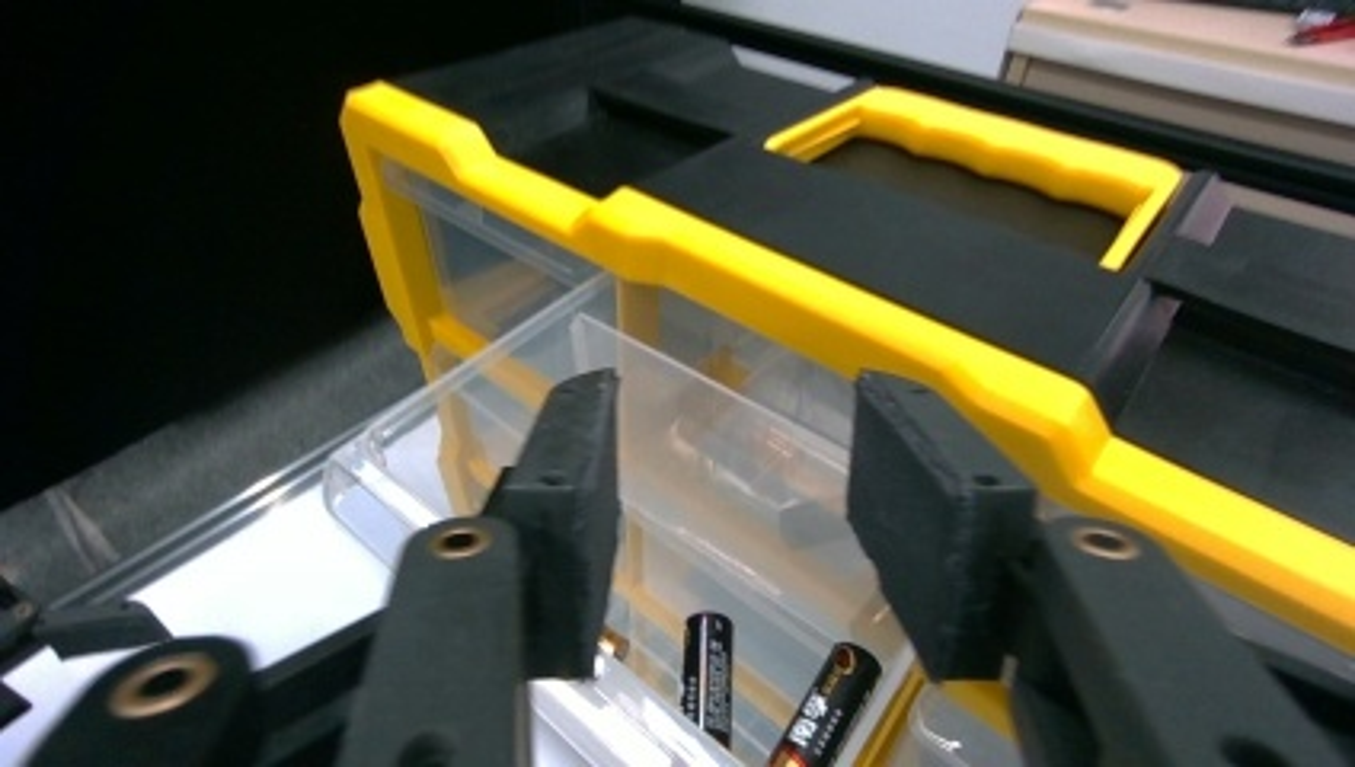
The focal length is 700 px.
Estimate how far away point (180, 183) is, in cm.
115.2
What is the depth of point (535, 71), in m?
0.270
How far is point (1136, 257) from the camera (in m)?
0.176
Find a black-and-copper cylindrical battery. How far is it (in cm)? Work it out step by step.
Location: (829, 711)
Edge pixels: (803, 699), (853, 727)
Size in pixels = sqrt((853 - 803)^2 + (727 - 699)^2) = 57 px
Physical size ≈ 1.4 cm
Distance = focal length * physical size / size in pixels = 700 * 1.4 / 57 = 17.2 cm
